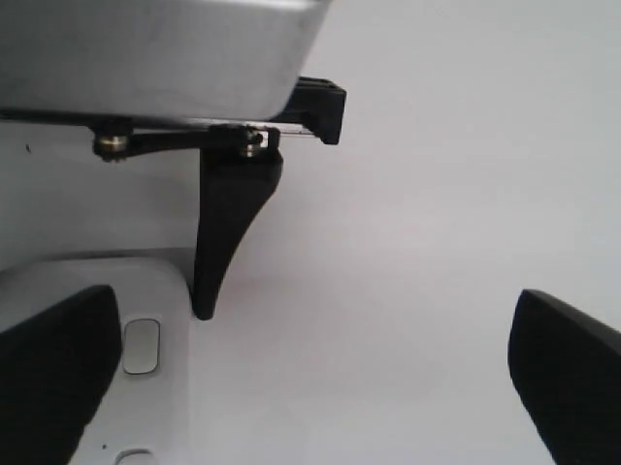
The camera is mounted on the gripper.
the spot at pixel (358, 349) further from lens than the spot at pixel (357, 102)
(Y/N)
Answer: N
Measured from the camera, is the spot at pixel (390, 420) farther than the spot at pixel (487, 22)? (Y/N)
Answer: N
Could you estimate how far the spot at pixel (473, 138) is from the camera? No need to be exact.
Answer: Its depth is about 26 centimetres.
Estimate the distance from the camera to the spot at pixel (519, 386). No need to be exact.
Answer: It's 12 centimetres away.
From where this photo was taken, how far away is the spot at pixel (402, 268)? No need to be exact.
Answer: Depth: 22 centimetres.
